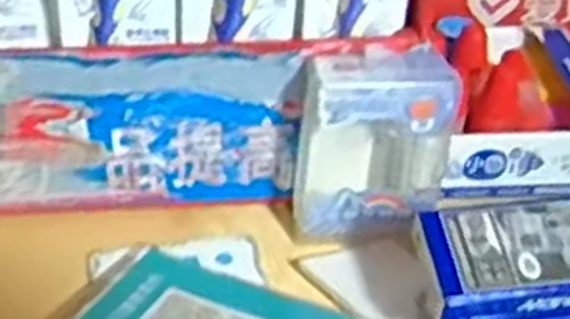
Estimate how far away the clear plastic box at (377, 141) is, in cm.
43.4
